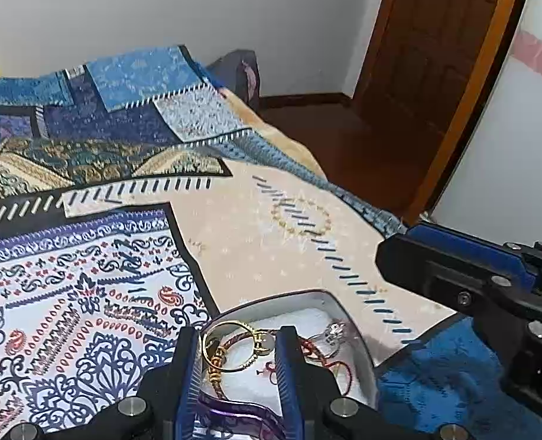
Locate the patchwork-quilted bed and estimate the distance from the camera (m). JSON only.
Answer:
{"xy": [62, 280], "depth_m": 0.210}

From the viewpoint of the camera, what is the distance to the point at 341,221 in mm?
325

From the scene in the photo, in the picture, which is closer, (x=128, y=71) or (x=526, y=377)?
(x=526, y=377)

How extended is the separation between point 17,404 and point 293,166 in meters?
0.444

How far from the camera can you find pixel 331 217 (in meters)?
0.326

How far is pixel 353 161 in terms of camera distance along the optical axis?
1760 mm

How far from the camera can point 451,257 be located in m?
0.113

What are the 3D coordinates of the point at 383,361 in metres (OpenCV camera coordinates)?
(0.073, 0.089, 0.213)

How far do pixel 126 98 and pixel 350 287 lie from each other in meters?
0.531

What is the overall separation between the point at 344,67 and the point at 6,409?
228.1 centimetres

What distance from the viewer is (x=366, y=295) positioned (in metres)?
0.255

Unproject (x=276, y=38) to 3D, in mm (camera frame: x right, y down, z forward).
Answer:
(41, -904, 1654)

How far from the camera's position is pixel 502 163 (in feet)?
3.232

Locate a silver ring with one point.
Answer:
(333, 333)

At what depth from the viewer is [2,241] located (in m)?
0.209

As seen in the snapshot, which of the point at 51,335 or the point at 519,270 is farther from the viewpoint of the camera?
the point at 51,335

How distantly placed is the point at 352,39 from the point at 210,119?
5.668 feet

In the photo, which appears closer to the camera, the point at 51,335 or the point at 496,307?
the point at 496,307

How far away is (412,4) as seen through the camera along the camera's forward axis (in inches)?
62.83
